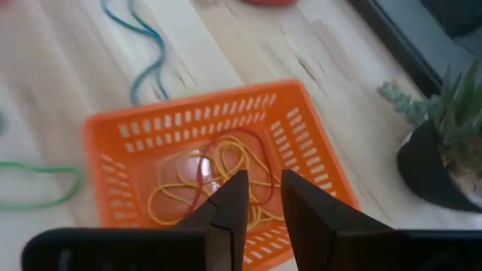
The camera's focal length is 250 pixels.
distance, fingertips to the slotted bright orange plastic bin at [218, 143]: 11cm
